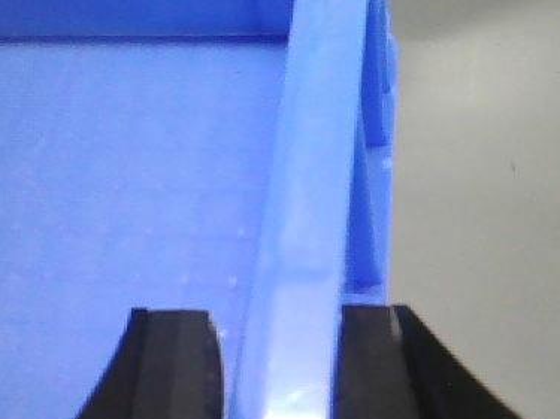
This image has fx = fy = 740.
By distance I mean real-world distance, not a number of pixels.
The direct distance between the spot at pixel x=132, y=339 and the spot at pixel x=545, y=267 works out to 1.18 meters.
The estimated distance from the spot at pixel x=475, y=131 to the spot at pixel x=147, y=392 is 1.36 meters.
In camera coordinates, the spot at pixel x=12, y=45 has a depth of 0.36 meters.
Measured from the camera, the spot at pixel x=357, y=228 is 0.27 meters away.
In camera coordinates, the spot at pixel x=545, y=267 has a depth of 1.20 meters.
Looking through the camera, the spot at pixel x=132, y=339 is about 0.11 meters away.
